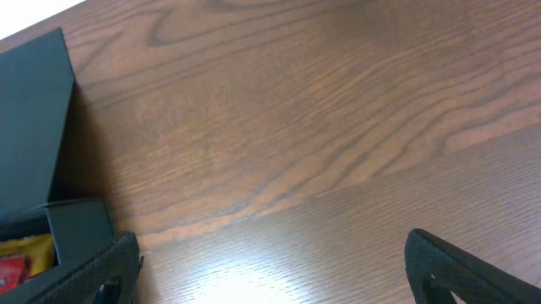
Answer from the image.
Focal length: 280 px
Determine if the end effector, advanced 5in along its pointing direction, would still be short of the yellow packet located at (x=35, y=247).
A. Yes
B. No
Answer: A
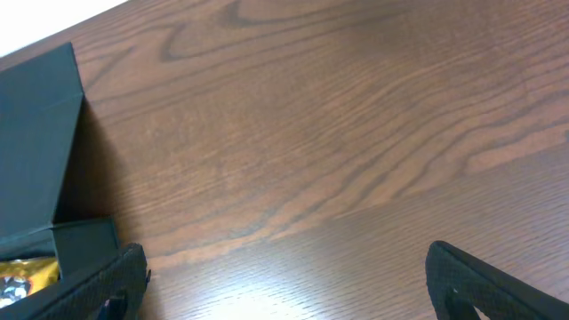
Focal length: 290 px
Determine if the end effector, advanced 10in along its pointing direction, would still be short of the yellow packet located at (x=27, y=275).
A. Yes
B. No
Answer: B
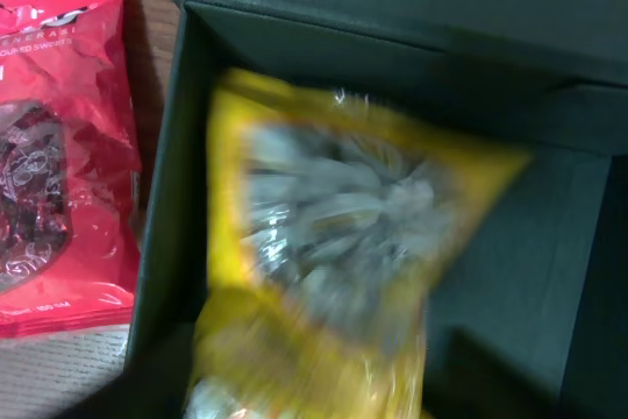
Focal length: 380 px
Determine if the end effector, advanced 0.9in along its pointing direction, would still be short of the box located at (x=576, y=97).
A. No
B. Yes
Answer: B
